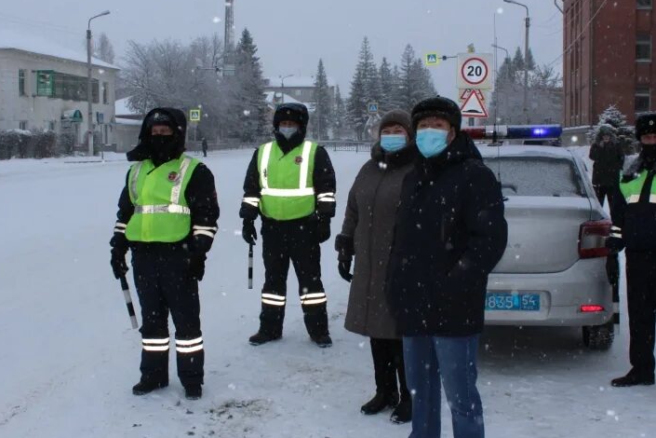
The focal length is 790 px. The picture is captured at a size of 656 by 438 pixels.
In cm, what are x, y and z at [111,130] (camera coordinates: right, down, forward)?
(-1952, -800, 7074)

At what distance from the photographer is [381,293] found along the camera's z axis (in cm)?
455

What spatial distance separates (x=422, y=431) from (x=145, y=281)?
7.17 feet

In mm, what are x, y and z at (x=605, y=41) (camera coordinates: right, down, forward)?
(15721, -10061, 45400)

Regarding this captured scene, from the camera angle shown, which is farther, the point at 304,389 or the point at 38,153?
the point at 38,153

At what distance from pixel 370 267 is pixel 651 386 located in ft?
7.67

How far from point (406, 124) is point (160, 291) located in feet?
6.41

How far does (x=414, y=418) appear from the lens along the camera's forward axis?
3.93m

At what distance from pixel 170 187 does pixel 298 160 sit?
1.48m

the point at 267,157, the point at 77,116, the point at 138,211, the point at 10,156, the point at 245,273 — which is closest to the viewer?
the point at 138,211

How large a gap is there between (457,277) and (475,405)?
2.02 feet

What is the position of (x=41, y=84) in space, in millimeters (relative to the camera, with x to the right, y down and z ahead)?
(-21389, -10036, 58427)

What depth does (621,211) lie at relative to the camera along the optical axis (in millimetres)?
5450

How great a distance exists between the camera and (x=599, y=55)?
150ft

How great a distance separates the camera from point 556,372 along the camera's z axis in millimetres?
5917

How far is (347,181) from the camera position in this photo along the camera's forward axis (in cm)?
2877

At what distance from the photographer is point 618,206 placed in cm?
548

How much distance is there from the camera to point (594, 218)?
5725mm

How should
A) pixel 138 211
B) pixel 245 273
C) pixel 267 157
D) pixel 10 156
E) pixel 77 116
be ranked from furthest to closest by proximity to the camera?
pixel 77 116
pixel 10 156
pixel 245 273
pixel 267 157
pixel 138 211

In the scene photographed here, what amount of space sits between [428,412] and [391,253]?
785mm

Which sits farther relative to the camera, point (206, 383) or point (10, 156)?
point (10, 156)

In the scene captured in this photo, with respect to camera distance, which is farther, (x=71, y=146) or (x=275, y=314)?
(x=71, y=146)

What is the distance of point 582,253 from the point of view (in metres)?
5.61
